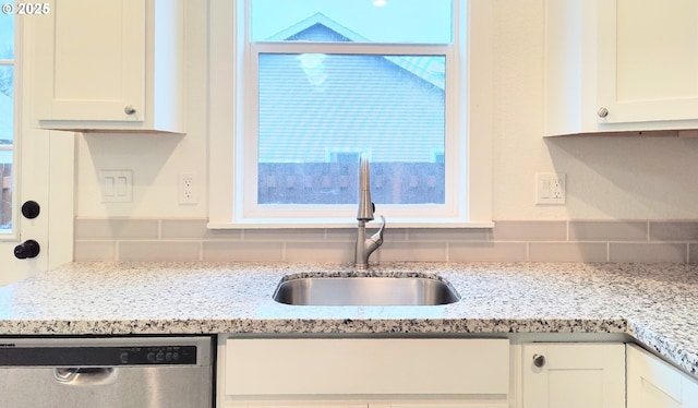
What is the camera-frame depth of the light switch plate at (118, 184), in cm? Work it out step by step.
Edge pixels: (100, 184), (132, 184)
True span across the line of sight ≈ 11.3 cm
Span in the image = 132 − 100 = 32 px
Focal length ≈ 460 px
Distance from the camera = focal length × true span ÷ span in the image = 460 × 11.3 ÷ 32 = 162.4 cm
